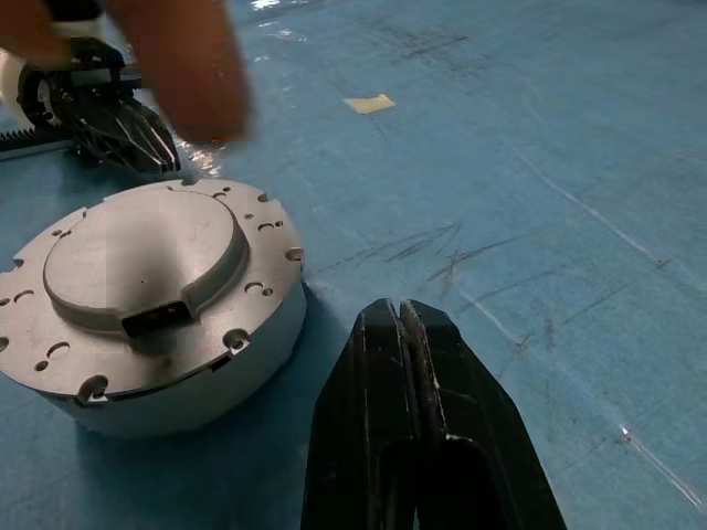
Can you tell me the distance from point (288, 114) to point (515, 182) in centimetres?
15.6

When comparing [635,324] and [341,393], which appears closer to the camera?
[341,393]

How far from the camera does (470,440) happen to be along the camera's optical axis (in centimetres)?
5.9

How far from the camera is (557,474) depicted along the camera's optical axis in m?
0.122

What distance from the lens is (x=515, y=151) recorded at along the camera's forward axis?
0.226m

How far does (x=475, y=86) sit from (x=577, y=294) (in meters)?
0.178

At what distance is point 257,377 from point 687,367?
0.135 meters

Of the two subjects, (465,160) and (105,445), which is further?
(465,160)

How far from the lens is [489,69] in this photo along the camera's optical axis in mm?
302

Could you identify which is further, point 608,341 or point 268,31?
point 268,31

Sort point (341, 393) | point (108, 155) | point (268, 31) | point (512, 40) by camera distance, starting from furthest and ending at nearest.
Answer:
point (268, 31)
point (512, 40)
point (108, 155)
point (341, 393)

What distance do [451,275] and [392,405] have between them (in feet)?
0.391

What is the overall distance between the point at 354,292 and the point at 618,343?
0.095 m

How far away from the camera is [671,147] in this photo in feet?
0.716

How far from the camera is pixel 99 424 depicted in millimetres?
115

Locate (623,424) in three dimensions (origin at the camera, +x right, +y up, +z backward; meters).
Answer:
(0.082, -0.046, -0.130)

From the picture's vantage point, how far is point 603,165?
214 mm

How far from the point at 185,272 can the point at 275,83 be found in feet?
0.843

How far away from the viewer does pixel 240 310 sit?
0.116 meters

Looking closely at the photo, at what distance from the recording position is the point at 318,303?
0.173 metres

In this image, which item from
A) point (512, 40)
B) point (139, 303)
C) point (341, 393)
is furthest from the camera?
point (512, 40)

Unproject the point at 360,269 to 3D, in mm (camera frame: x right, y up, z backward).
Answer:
(6, 0, -184)

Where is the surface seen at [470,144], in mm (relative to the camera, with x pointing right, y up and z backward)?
(66, 68, -236)
